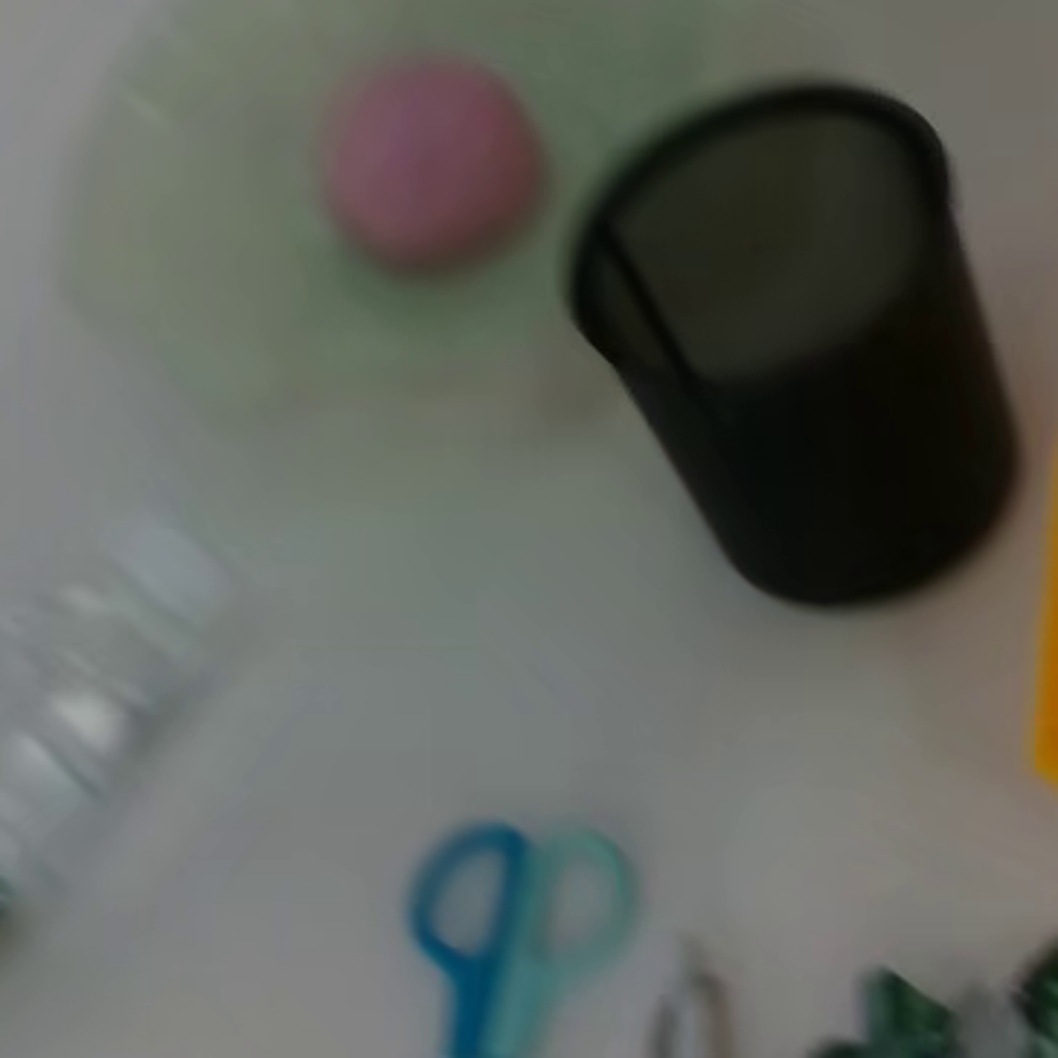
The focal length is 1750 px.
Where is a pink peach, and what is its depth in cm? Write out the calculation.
Pixel: (434, 161)
Edge pixels: (323, 188), (539, 140)
Span in the image = sqrt((539 - 323)**2 + (188 - 140)**2) = 221 px
True span ~ 6.3 cm
Depth = focal length * true span / span in the image = 1750 * 6.3 / 221 = 49.9 cm
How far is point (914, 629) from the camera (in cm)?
40.1
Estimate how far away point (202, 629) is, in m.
0.462
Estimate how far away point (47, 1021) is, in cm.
41.0
